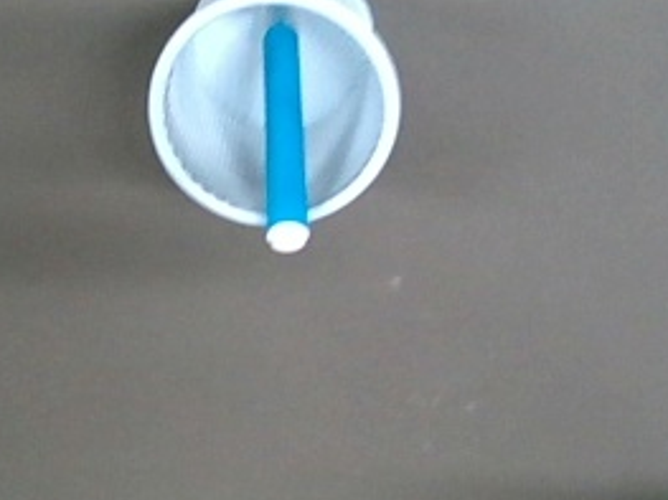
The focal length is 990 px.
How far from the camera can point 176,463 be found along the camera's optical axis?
21.40 inches

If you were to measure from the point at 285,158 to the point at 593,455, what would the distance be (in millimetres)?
283

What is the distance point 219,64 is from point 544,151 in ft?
0.517

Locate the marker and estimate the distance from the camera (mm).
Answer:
(280, 133), 377 mm

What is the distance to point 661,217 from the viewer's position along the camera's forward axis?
0.493 m

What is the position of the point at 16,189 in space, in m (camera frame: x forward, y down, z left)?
(0.469, -0.030, 0.156)

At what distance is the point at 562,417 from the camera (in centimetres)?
54.2

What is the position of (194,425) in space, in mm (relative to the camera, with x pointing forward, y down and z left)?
(533, 96, 77)

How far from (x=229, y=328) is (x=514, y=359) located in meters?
0.149

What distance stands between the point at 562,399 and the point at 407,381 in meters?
0.083

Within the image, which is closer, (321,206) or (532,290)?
(321,206)

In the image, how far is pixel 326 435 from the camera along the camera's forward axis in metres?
0.540

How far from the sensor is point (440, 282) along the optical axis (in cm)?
50.3

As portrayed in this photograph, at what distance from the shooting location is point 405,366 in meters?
0.524

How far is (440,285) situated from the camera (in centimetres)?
50.4

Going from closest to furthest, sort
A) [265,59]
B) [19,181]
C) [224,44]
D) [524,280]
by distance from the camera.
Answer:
1. [265,59]
2. [224,44]
3. [19,181]
4. [524,280]

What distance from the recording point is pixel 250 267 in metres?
0.494

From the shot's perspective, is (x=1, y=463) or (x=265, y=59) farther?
(x=1, y=463)
